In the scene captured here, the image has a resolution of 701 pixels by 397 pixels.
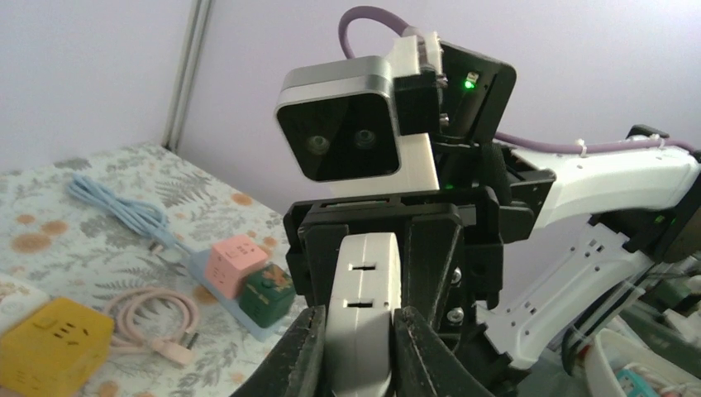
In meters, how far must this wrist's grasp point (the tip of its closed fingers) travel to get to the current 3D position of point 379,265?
0.018

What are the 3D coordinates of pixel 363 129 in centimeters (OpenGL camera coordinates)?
(0.4, 2.5, -13.2)

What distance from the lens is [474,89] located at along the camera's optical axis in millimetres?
201

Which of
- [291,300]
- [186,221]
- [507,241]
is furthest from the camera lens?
[186,221]

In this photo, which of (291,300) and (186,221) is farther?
(186,221)

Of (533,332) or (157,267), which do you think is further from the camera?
(157,267)

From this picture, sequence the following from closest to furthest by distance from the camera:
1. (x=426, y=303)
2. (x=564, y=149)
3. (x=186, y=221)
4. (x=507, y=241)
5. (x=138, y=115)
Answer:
(x=426, y=303)
(x=507, y=241)
(x=564, y=149)
(x=186, y=221)
(x=138, y=115)

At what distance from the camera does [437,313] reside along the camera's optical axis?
0.403 feet

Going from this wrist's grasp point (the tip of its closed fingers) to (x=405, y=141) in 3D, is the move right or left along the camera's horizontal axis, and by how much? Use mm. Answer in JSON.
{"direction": "right", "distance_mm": 21}

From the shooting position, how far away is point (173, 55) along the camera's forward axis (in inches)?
29.74

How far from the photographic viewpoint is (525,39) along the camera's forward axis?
24.36 inches

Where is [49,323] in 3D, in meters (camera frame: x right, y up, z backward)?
(-0.271, -0.113, -0.317)

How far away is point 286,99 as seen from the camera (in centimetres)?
12.6

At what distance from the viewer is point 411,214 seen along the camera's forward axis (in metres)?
0.145

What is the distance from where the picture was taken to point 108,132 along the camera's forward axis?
27.91 inches

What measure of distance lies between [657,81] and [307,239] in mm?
714

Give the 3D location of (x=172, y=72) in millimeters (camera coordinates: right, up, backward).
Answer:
(-394, 274, -780)

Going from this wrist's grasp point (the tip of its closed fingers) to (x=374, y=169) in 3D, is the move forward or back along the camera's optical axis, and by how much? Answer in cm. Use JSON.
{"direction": "forward", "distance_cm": 5.1}

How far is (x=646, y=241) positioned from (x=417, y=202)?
1.119 ft

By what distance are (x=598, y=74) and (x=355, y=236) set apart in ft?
2.239

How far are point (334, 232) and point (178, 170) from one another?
737 mm

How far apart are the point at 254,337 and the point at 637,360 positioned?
0.792 m

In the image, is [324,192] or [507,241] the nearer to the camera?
[507,241]

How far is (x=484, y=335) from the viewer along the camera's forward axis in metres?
0.464

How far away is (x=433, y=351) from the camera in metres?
0.066

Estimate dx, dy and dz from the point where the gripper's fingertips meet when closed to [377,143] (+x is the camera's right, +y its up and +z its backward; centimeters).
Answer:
(0.8, 5.5, -4.1)

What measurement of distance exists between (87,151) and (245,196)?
310mm
